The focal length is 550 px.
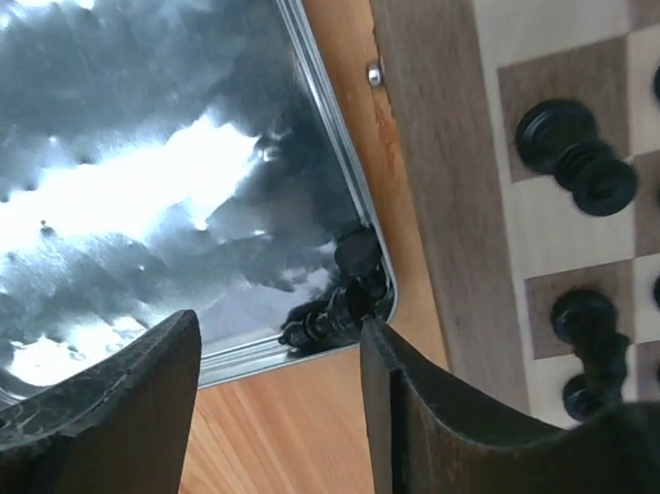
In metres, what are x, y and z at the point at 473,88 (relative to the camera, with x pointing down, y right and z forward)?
(-0.039, 0.035, 0.140)

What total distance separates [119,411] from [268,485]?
0.184m

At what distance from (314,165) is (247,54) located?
0.039 metres

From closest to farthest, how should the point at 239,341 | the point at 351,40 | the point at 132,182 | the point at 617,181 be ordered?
the point at 617,181 < the point at 351,40 < the point at 132,182 < the point at 239,341

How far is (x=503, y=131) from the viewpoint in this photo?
14.4 centimetres

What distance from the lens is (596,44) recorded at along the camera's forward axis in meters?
0.133

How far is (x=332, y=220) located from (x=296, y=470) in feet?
0.409

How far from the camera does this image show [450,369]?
182mm

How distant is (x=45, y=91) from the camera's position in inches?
6.56

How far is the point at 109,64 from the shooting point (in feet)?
0.532

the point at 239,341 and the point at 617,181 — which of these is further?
the point at 239,341

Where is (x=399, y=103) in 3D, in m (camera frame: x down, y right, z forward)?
(-0.037, 0.017, 0.142)

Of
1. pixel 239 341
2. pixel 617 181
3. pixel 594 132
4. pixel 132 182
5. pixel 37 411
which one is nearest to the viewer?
pixel 37 411

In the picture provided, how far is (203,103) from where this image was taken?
0.166 metres

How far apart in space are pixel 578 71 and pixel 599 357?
0.073 meters

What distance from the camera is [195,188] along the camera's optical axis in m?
0.179

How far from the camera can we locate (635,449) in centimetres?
3.4

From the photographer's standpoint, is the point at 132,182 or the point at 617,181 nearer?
the point at 617,181

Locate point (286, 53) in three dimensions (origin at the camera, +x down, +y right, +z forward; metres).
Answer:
(-0.056, -0.013, 0.159)

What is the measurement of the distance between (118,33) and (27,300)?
0.110 metres

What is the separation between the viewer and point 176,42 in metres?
0.158

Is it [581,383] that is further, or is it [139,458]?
[581,383]

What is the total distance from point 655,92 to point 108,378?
139 millimetres
